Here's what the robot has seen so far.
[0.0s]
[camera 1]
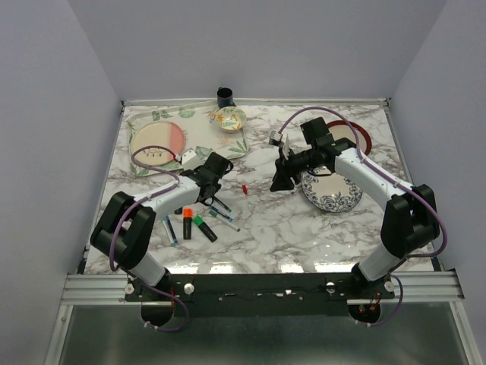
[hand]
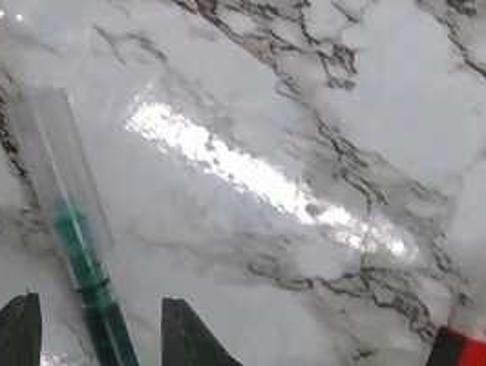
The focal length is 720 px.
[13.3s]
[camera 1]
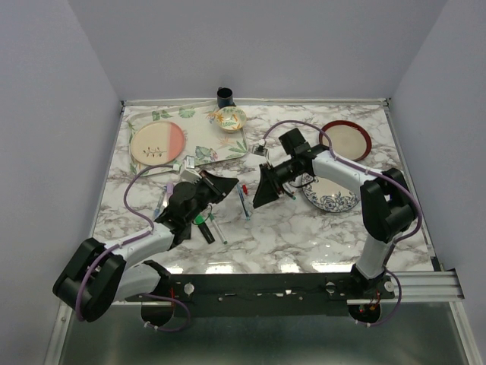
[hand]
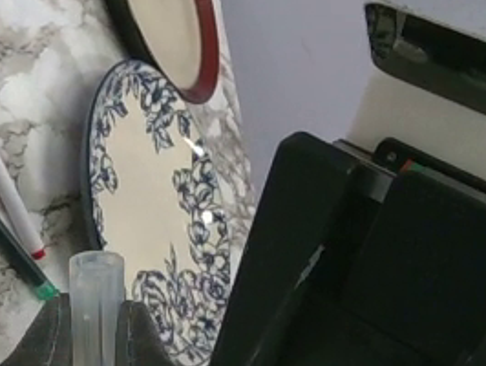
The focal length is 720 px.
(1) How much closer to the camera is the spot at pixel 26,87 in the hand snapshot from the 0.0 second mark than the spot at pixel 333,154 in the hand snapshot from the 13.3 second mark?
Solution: 1.1 inches
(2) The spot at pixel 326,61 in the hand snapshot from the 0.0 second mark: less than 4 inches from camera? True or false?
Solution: false
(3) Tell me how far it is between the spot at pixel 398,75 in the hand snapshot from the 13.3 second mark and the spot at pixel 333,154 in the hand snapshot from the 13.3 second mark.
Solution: 1.1 inches
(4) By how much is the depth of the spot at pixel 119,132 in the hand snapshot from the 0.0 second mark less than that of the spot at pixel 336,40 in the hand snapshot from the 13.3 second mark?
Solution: 24.9 inches
